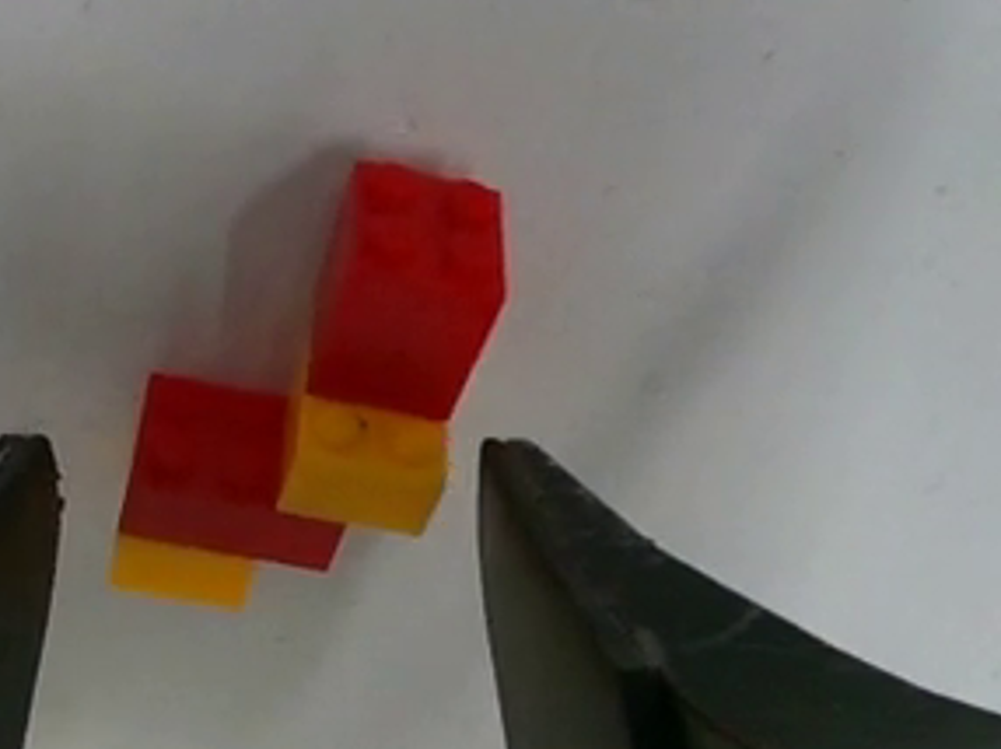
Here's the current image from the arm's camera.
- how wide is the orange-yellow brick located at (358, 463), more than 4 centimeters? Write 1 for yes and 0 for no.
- 0
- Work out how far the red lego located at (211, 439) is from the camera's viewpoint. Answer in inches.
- 6.1 inches
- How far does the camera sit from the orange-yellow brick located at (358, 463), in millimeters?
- 141 millimeters
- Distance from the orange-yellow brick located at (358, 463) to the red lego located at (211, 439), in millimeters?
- 21 millimeters
